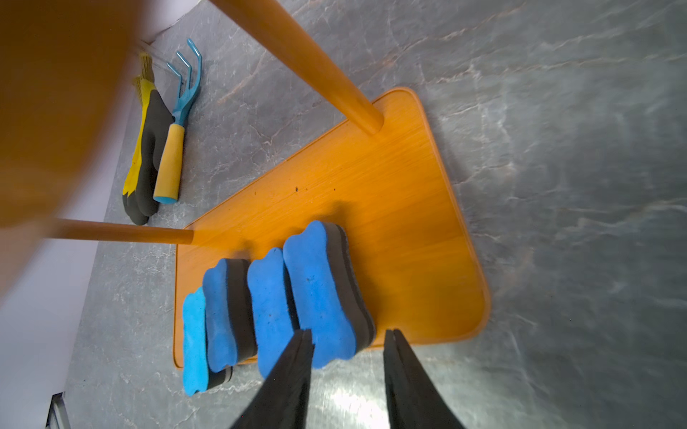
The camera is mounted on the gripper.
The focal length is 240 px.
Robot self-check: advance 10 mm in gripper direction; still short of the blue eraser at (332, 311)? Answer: yes
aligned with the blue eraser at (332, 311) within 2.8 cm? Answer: yes
